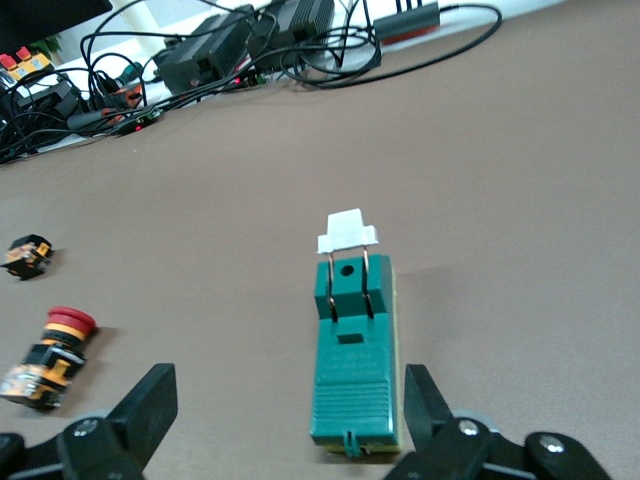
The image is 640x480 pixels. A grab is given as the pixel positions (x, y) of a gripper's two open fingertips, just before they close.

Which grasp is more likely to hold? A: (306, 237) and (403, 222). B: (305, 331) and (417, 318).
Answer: B

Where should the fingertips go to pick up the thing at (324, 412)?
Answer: [[309, 338], [413, 329]]

